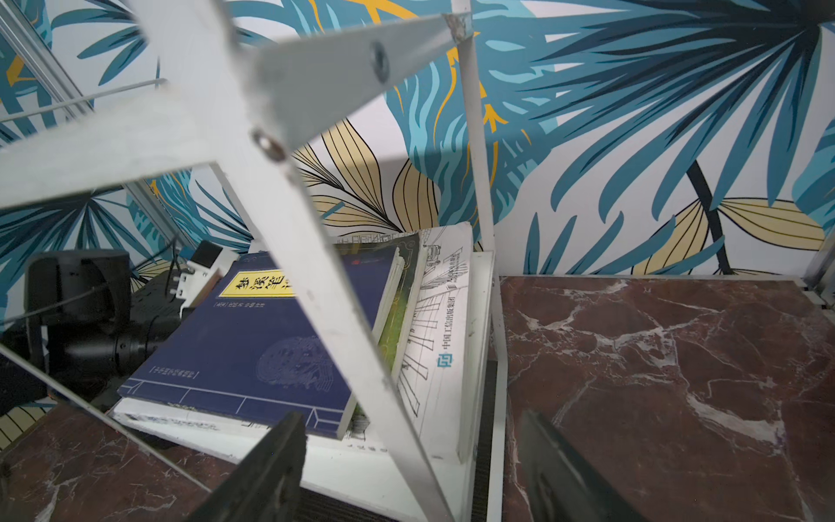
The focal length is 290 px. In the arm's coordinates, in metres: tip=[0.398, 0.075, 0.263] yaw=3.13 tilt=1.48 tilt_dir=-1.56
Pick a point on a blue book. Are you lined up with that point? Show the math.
Blue book: pixel (252, 344)
Going straight down, the gripper lands: below the picture
Error right in the picture ≈ -0.127 m
Error up in the picture ≈ 0.092 m
Picture right, in the arm's axes = (cos(yaw), sin(yaw)) = (cos(3.13), sin(3.13)) = (-1.000, 0.012)
Picture up, in the arm's axes = (-sin(yaw), cos(yaw)) = (-0.012, -1.000)
Move = error right · picture right + error up · picture up = -0.127 · (-1.000, 0.012) + 0.092 · (-0.012, -1.000) = (0.126, -0.094) m
New position = tip + move = (0.398, 0.075) + (0.126, -0.094) = (0.524, -0.019) m
Length of the move = √(0.126² + (-0.094)²) = 0.157 m
Lined up (within 0.02 m)? 0.157 ≥ 0.02, so no
